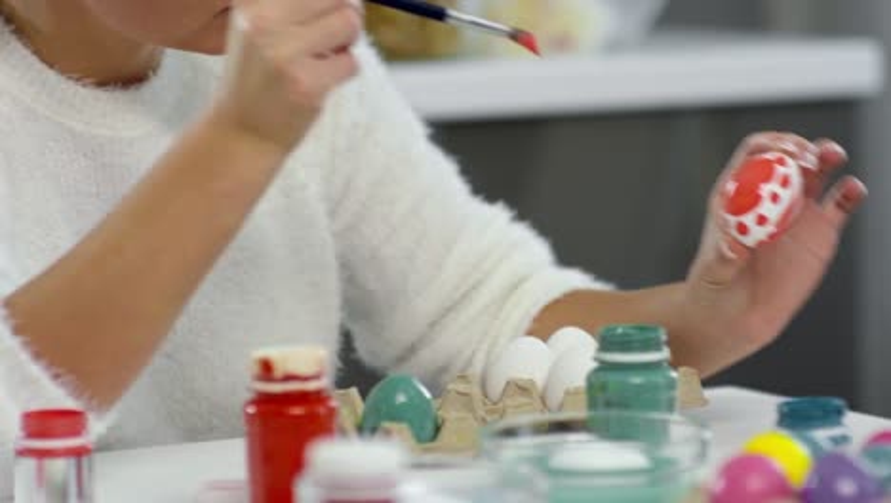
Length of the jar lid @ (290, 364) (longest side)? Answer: 4cm
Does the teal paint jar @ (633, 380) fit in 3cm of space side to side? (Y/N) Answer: N
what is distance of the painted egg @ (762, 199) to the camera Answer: 201cm
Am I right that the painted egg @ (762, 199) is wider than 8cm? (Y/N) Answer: N
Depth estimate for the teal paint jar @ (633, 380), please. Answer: 180cm
